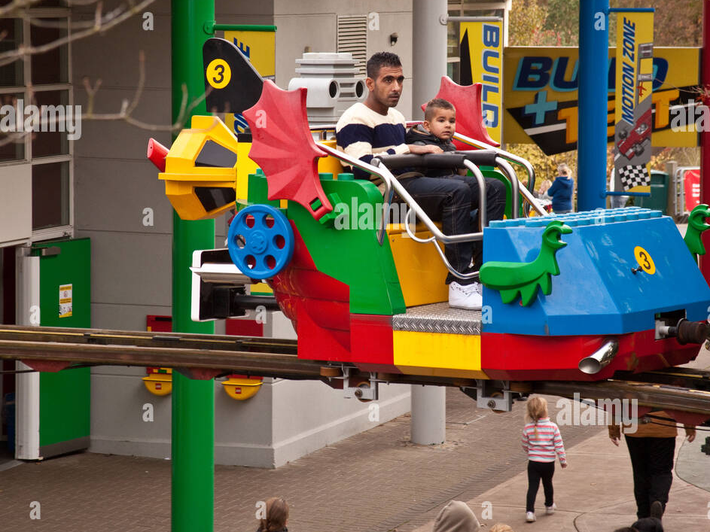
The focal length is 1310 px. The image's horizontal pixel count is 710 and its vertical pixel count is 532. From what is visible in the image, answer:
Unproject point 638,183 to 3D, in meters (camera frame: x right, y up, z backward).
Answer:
(3.86, 1.13, -17.81)

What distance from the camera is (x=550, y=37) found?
154ft

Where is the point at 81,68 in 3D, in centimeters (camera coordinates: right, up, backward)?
(-321, 232, -1545)

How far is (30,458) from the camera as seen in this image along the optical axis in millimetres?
15293

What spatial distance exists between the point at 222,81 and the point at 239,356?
1.88 m

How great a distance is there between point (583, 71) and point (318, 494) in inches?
254

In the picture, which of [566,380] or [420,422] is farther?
[420,422]

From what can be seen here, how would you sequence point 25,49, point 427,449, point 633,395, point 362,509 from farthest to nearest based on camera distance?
point 427,449
point 362,509
point 633,395
point 25,49

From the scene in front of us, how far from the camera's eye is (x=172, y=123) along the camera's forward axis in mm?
12781

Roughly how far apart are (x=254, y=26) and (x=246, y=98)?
10.9ft

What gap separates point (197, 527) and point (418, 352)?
4.80m

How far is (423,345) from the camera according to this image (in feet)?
24.1

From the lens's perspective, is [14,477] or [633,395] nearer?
[633,395]

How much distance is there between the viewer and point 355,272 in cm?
758

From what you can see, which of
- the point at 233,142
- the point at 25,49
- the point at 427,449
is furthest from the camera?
the point at 427,449

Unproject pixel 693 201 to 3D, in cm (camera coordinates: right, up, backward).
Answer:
(935, 179, -3613)

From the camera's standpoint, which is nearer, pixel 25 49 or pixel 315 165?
pixel 25 49

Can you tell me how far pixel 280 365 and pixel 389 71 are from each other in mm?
1945

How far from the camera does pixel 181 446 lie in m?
11.5

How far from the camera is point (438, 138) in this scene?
8196mm

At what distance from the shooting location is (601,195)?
54.9ft

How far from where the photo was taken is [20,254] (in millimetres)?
15091

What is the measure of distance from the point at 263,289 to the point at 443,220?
2677mm
